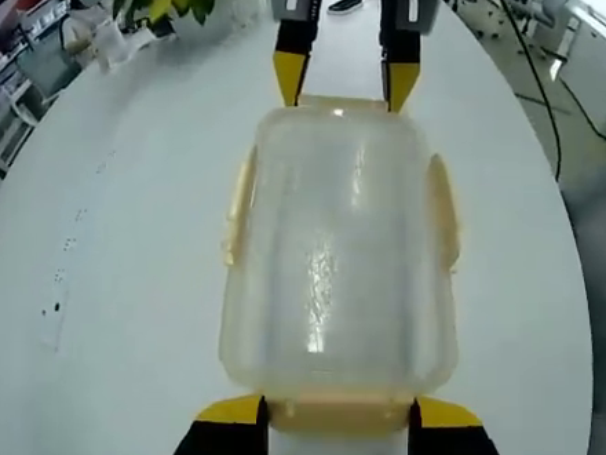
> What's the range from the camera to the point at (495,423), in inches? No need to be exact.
Depth: 6 inches.
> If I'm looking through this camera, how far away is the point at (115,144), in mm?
Depth: 384 millimeters.
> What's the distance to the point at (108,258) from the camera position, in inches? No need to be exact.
Close to 11 inches.
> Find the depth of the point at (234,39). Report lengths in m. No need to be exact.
It's about 0.51 meters away.
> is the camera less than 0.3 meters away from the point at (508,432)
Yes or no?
Yes
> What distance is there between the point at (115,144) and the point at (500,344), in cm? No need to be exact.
Best guess: 55 centimeters.
